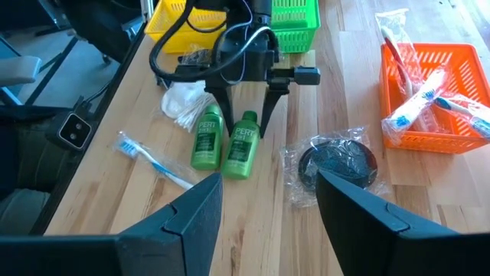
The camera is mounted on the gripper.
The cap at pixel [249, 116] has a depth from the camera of 35.7cm.
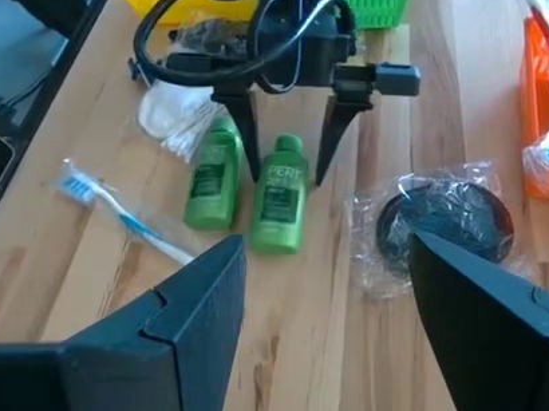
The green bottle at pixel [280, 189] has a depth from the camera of 32.9cm.
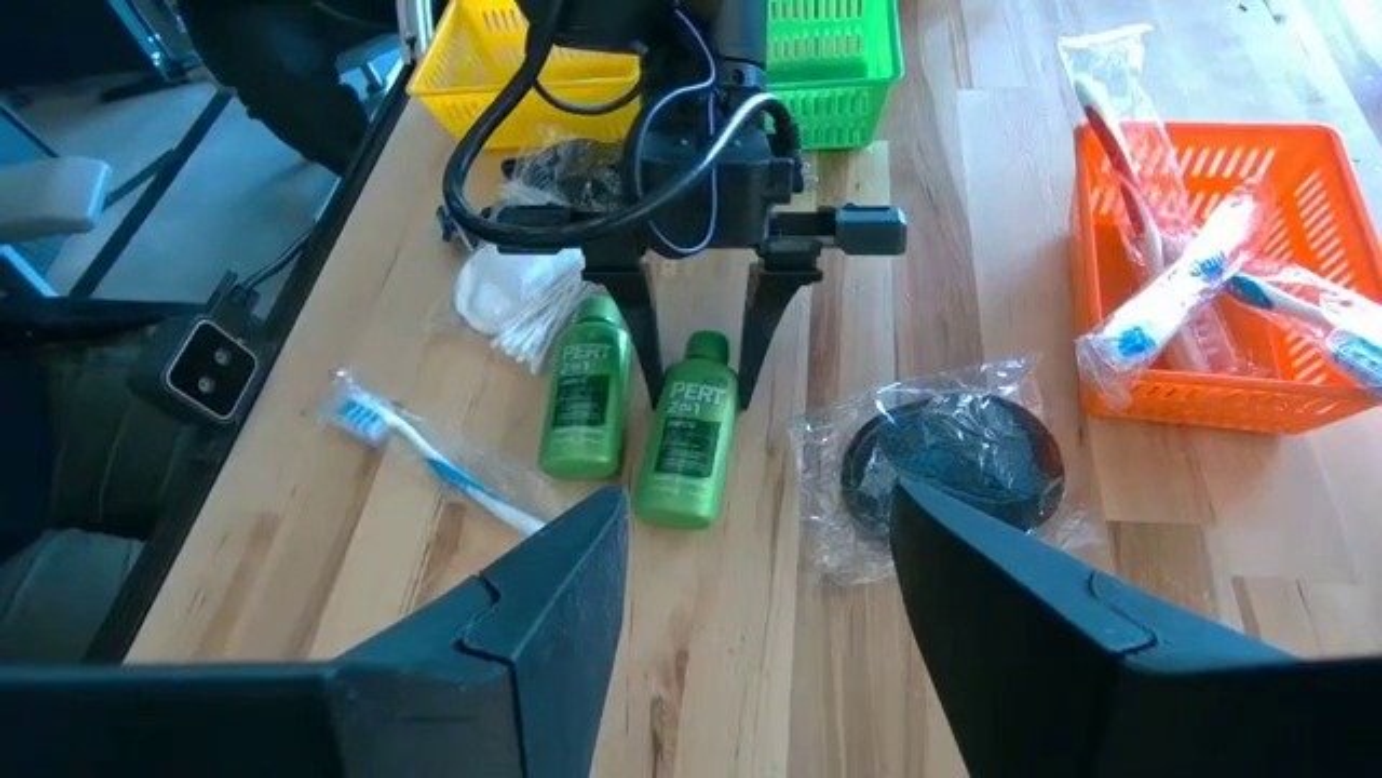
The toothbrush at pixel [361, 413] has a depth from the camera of 36.5cm.
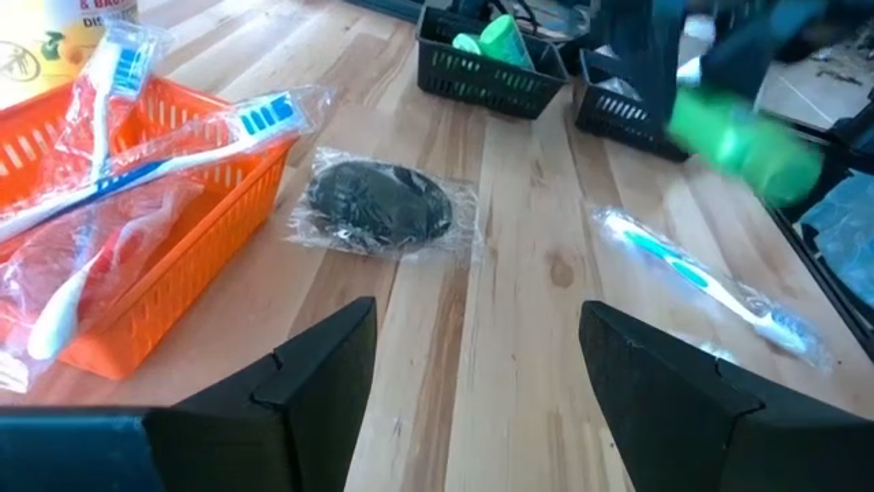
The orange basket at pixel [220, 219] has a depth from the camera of 19.8cm.
